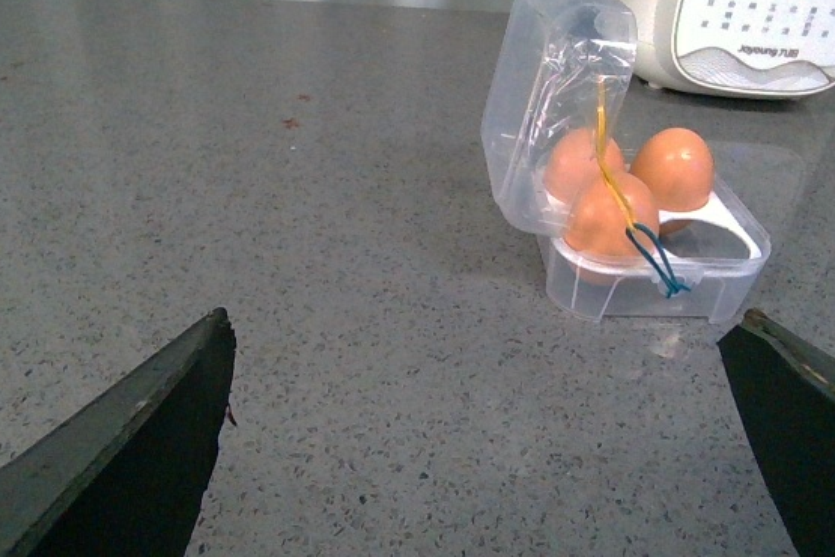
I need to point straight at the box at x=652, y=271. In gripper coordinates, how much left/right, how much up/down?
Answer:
87 mm right and 81 mm down
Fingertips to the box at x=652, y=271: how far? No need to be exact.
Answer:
173 mm
